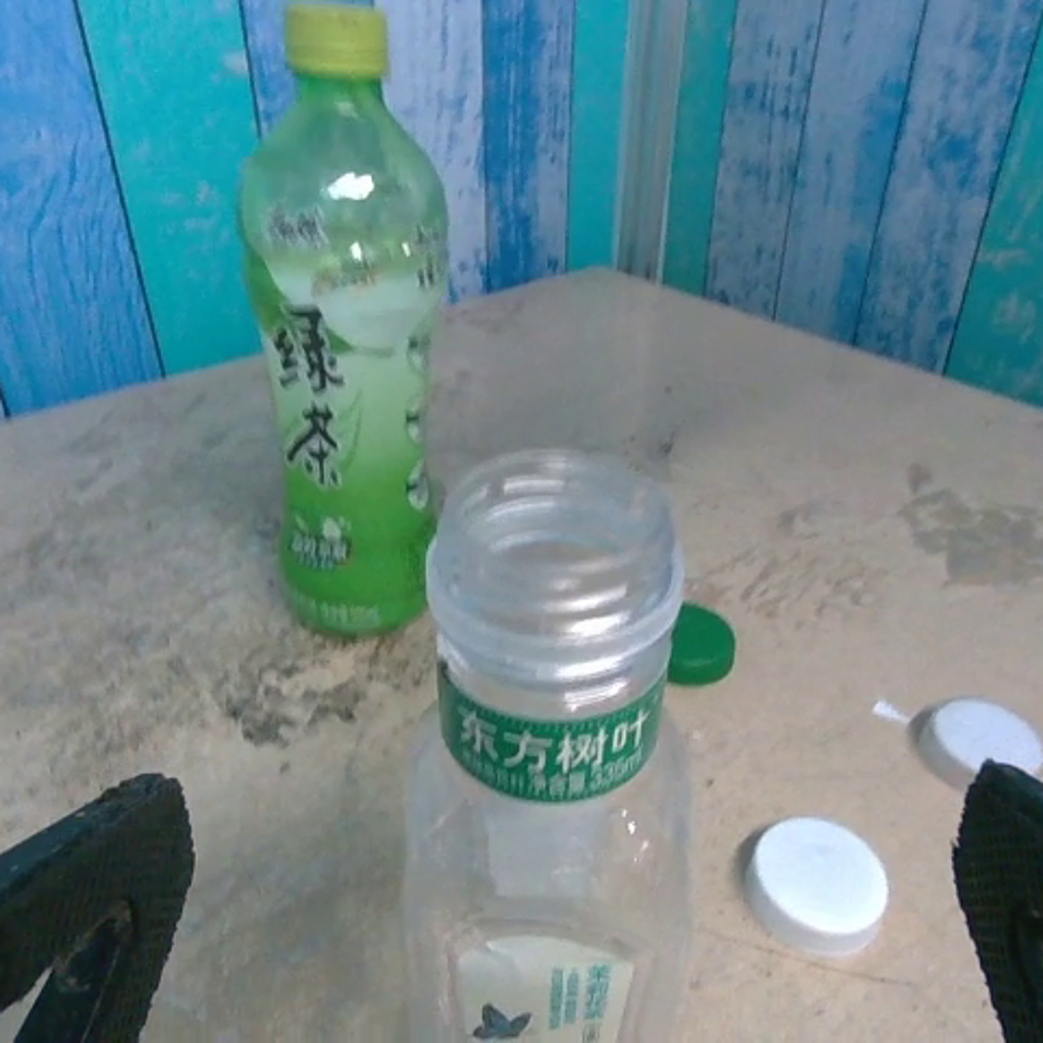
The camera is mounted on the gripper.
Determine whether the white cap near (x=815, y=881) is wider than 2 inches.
No
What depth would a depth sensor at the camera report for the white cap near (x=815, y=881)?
9.7 inches
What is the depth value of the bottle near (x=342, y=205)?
10.1 inches
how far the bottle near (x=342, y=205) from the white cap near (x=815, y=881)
9.7 inches
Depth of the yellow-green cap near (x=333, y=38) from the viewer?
9.6 inches
